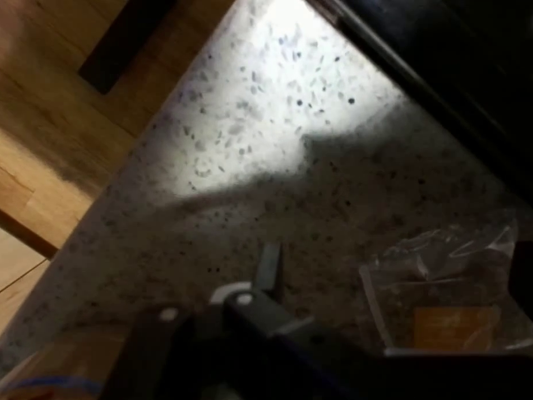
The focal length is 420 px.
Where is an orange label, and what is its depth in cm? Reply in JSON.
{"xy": [453, 328], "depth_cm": 20.3}
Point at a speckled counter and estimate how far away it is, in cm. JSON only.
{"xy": [266, 127], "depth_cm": 17.7}
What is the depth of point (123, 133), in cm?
102.3
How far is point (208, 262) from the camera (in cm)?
19.8
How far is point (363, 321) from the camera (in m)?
0.207
